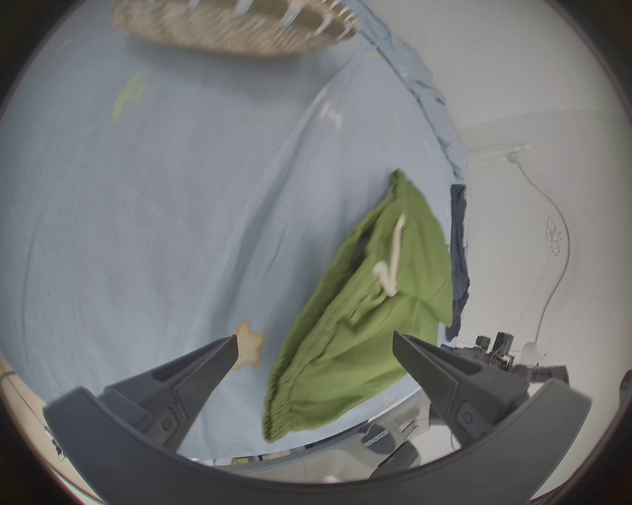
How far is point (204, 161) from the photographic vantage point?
96 millimetres

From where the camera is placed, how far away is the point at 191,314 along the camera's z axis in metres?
0.092

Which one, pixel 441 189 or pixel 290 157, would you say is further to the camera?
pixel 441 189

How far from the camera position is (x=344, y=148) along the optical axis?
0.176m

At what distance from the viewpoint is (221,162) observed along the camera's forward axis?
103 millimetres

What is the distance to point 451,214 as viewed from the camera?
1.751 ft

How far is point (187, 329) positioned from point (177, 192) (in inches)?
3.52

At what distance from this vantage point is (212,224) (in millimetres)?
102

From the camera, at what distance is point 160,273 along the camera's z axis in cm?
8.2

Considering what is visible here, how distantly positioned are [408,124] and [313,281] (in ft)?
1.435

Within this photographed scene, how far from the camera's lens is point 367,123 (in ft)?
0.688

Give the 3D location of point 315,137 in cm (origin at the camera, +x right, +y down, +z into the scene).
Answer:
(-0.1, -11.5, 15.0)

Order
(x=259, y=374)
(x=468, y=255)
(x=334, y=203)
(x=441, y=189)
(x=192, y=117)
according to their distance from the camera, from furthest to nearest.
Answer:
1. (x=468, y=255)
2. (x=441, y=189)
3. (x=334, y=203)
4. (x=259, y=374)
5. (x=192, y=117)

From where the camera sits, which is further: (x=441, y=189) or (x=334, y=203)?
(x=441, y=189)

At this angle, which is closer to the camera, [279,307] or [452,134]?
[279,307]

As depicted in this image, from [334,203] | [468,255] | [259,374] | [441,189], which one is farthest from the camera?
[468,255]

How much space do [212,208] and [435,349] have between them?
0.497 ft

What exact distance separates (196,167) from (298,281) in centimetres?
11.7

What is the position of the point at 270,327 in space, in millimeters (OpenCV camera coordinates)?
(-37, 61, 129)

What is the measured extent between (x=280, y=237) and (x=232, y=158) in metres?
0.071

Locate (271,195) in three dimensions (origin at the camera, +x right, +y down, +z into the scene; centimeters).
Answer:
(-3.5, -4.5, 12.7)

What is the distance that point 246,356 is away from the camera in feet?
0.375

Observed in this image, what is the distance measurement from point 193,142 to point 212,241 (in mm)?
72
